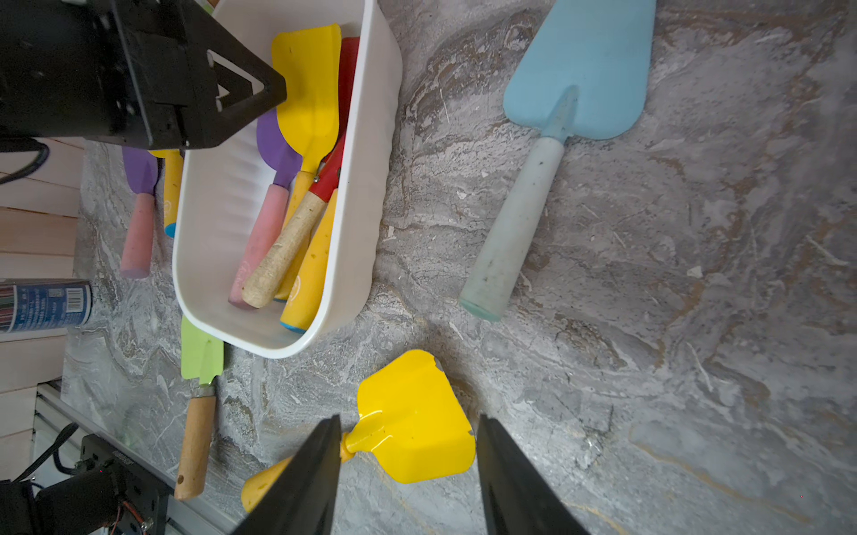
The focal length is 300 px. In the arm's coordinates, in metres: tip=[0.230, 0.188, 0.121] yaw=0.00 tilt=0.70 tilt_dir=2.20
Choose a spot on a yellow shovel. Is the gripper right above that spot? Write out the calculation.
Yellow shovel: pixel (412, 428)
Spot straight below the gripper: (489, 361)
Error right in the picture ≈ -0.053 m
Error up in the picture ≈ -0.047 m
Picture right, in the arm's axes = (cos(yaw), sin(yaw)) = (cos(0.00), sin(0.00)) = (1.000, 0.000)
Picture up, in the arm's axes = (-sin(yaw), cos(yaw)) = (0.000, 1.000)
Move = error right * picture right + error up * picture up = -0.053 * (1.000, 0.000) + (-0.047) * (0.000, 1.000) = (-0.053, -0.047) m
Target = tip + move = (0.230, 0.188) + (-0.053, -0.047) = (0.177, 0.141) m
Distance to move = sqrt((-0.053)^2 + (-0.047)^2) = 0.071 m
Lined up (within 0.02 m)? 0.071 >= 0.02, so no
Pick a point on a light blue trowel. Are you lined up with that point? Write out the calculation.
Light blue trowel: pixel (576, 90)
Spot straight below the gripper: (489, 361)
Error right in the picture ≈ 0.054 m
Error up in the picture ≈ 0.154 m
Picture right, in the arm's axes = (cos(yaw), sin(yaw)) = (cos(0.00), sin(0.00)) = (1.000, 0.000)
Picture up, in the arm's axes = (-sin(yaw), cos(yaw)) = (0.000, 1.000)
Move = error right * picture right + error up * picture up = 0.054 * (1.000, 0.000) + 0.154 * (0.000, 1.000) = (0.054, 0.154) m
Target = tip + move = (0.230, 0.188) + (0.054, 0.154) = (0.284, 0.342) m
Distance to move = sqrt(0.054^2 + 0.154^2) = 0.163 m
Lined up (within 0.02 m)? 0.163 >= 0.02, so no
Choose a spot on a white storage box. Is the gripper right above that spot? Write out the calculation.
White storage box: pixel (227, 181)
Spot straight below the gripper: (489, 361)
Error right in the picture ≈ -0.212 m
Error up in the picture ≈ 0.128 m
Picture right, in the arm's axes = (cos(yaw), sin(yaw)) = (cos(0.00), sin(0.00)) = (1.000, 0.000)
Picture up, in the arm's axes = (-sin(yaw), cos(yaw)) = (0.000, 1.000)
Move = error right * picture right + error up * picture up = -0.212 * (1.000, 0.000) + 0.128 * (0.000, 1.000) = (-0.212, 0.128) m
Target = tip + move = (0.230, 0.188) + (-0.212, 0.128) = (0.018, 0.316) m
Distance to move = sqrt((-0.212)^2 + 0.128^2) = 0.248 m
Lined up (within 0.02 m)? 0.248 >= 0.02, so no
